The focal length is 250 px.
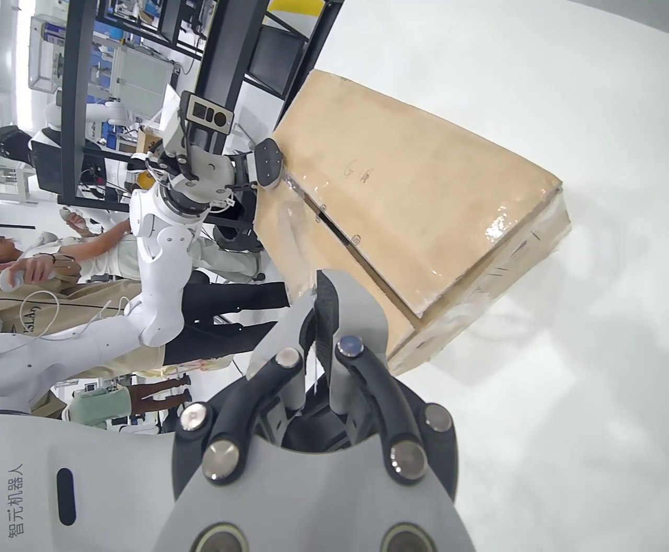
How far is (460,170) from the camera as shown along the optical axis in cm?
18.1

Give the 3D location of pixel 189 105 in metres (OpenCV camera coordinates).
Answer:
(-0.181, -0.219, 0.314)

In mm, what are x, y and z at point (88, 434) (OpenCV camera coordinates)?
(-349, 231, 340)

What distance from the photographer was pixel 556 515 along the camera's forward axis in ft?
0.83

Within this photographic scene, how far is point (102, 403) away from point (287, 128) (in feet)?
7.88

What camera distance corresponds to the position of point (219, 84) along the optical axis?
2.287 ft

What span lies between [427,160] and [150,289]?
0.53 meters

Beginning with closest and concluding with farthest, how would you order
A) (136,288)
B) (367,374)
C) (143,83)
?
(367,374) → (136,288) → (143,83)

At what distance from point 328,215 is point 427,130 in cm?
12.0

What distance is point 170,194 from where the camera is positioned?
34.0 cm

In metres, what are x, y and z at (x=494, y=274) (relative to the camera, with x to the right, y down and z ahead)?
(0.134, 0.001, 0.201)

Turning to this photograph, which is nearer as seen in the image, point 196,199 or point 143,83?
point 196,199

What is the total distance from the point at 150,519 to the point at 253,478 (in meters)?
0.46

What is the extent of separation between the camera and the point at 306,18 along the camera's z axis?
4.921 ft

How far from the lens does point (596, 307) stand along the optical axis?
234 mm

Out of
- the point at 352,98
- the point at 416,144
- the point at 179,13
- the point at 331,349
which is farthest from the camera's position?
the point at 179,13

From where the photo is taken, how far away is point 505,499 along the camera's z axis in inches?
11.49

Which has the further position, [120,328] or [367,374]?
[120,328]

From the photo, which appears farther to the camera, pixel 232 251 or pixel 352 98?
pixel 232 251

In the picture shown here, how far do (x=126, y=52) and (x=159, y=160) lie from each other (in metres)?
4.46

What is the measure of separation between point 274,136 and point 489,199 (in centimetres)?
30.2

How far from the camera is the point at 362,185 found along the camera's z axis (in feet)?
0.79

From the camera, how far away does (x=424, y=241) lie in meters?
0.20
